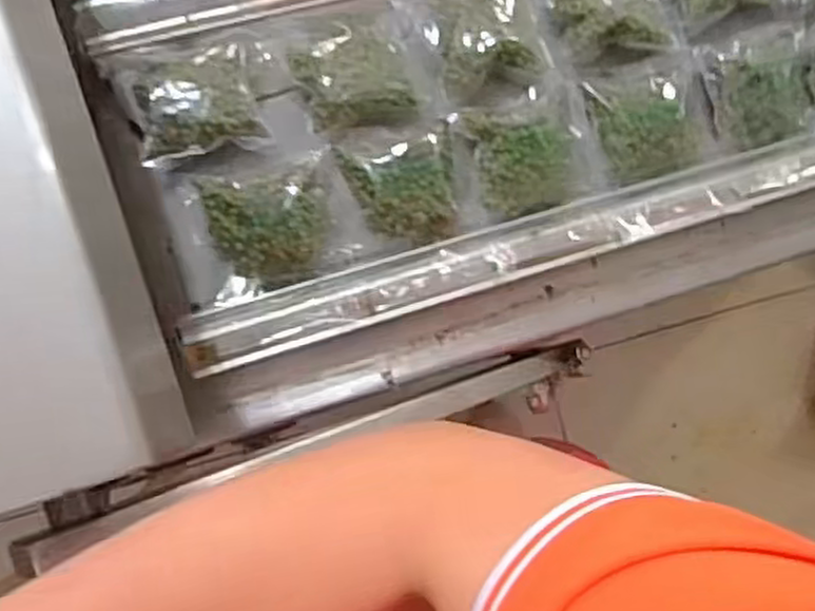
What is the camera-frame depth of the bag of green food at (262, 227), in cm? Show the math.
Edges: (206, 225), (332, 225)
Physical span across the view ≈ 8.4 cm
Span in the image = 332 - 206 = 126 px
Focal length ≈ 800 px
Depth = focal length * physical span / span in the image = 800 * 8.4 / 126 = 53.3 cm
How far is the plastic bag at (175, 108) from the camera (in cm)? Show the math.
Edges: (128, 127), (249, 85)
Physical span across the view ≈ 8.4 cm
Span in the image = sqrt((249 - 128)^2 + (127 - 85)^2) = 128 px
Depth = focal length * physical span / span in the image = 800 * 8.4 / 128 = 52.5 cm
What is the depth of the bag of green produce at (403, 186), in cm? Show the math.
Edges: (335, 163), (452, 163)
Physical span across the view ≈ 8.1 cm
Span in the image = 452 - 335 = 117 px
Depth = focal length * physical span / span in the image = 800 * 8.1 / 117 = 55.4 cm
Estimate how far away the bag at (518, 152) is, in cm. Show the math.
Edges: (505, 103), (538, 212)
Physical span across the view ≈ 8.1 cm
Span in the image = sqrt((538 - 505)^2 + (212 - 103)^2) = 114 px
Depth = focal length * physical span / span in the image = 800 * 8.1 / 114 = 56.8 cm
